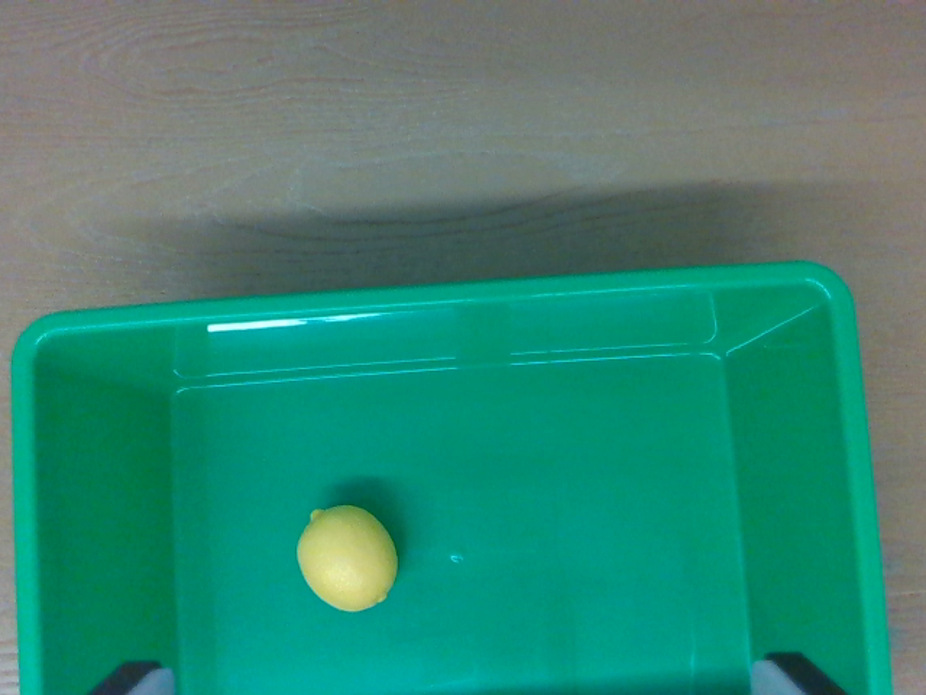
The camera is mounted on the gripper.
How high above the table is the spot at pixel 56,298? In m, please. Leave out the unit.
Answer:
0.000
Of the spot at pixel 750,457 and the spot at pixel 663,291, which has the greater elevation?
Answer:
spot at pixel 663,291
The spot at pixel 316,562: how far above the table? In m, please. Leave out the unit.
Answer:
0.058
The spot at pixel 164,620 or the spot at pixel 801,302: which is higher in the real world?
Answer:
spot at pixel 801,302
